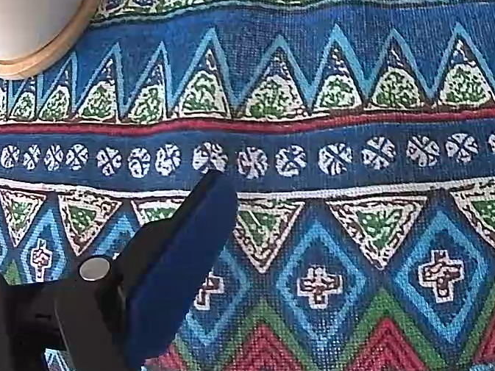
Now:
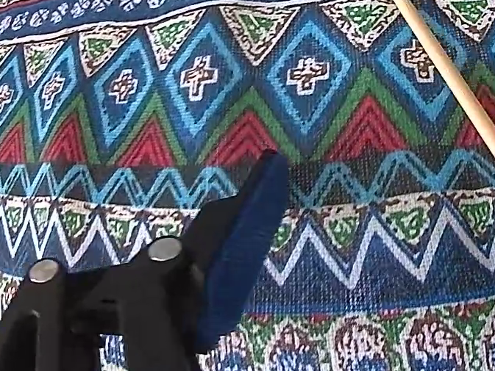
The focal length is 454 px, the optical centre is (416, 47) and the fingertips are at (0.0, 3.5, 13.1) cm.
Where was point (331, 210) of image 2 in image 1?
out of view
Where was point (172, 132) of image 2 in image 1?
[180, 338]
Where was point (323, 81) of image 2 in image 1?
[336, 296]
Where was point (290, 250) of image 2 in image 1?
out of view
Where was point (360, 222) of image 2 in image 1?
out of view
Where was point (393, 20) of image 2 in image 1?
[410, 229]
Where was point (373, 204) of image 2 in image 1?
out of view
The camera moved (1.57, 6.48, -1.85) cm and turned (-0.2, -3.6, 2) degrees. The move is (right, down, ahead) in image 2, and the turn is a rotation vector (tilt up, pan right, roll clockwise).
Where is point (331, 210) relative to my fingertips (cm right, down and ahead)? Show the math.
In image 1: out of view, so can't triangulate
Estimated depth ≈ 11.8 cm
Right of the camera ≈ -2.4 cm
Down from the camera ≈ 4.5 cm
From the fingertips = (right, down, depth) − fingertips = (-2.4, 4.5, 11.8) − (0.0, 3.5, 13.1) = (-2.4, 1.0, -1.3) cm
Would the fingertips close on that exact spot? maybe
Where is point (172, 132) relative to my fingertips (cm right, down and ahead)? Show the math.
In image 1: (180, 338)
Lens distortion: too large to triangulate
Estimated depth ≈ 12.9 cm
Right of the camera ≈ -7.9 cm
Down from the camera ≈ 2.7 cm
From the fingertips = (right, down, depth) − fingertips = (-7.9, 2.7, 12.9) − (0.0, 3.5, 13.1) = (-7.9, -0.8, -0.2) cm
Would the fingertips close on that exact spot? no
